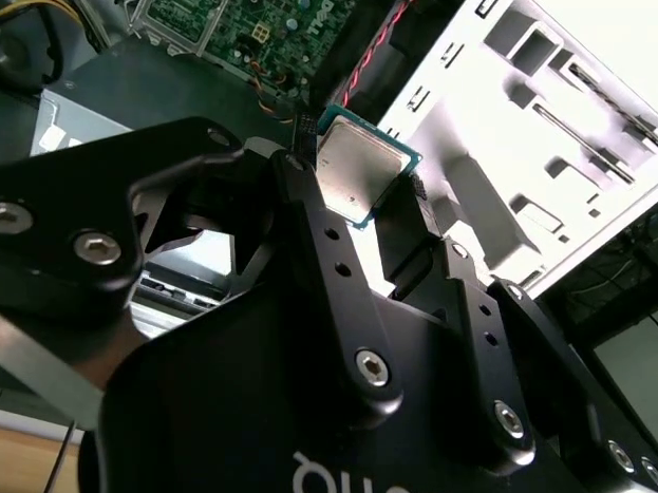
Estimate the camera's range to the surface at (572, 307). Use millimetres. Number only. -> 1737
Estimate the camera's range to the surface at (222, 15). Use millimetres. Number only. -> 296
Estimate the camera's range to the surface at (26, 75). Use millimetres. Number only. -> 323
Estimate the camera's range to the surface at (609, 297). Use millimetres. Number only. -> 1717
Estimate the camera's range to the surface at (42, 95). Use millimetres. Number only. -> 190
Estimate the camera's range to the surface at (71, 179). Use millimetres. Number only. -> 73
